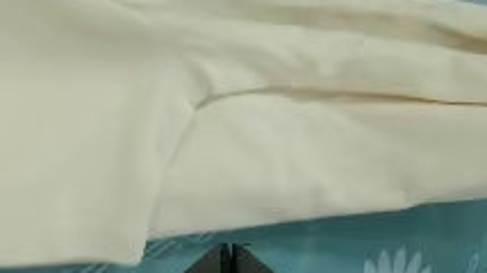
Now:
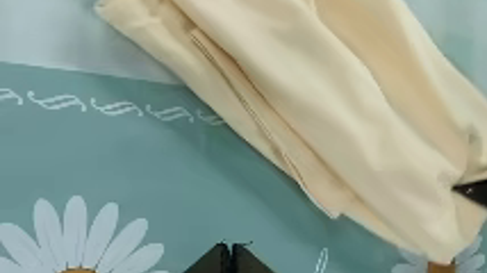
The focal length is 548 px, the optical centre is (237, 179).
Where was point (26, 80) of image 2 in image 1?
out of view
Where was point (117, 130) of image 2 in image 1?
out of view
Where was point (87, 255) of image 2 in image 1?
out of view
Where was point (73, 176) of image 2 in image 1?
out of view
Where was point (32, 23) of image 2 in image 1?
out of view
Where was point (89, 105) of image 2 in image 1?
out of view
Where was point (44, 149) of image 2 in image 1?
out of view
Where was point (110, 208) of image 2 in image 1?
out of view
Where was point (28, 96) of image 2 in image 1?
out of view
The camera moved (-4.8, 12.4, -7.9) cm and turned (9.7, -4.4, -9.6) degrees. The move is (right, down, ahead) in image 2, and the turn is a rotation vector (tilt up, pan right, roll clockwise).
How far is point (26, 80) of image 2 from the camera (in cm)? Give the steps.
Match in image 1: out of view, so can't triangulate
Estimated depth ≈ 30.3 cm
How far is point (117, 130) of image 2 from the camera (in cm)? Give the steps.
Match in image 1: out of view, so can't triangulate
Estimated depth ≈ 32.9 cm
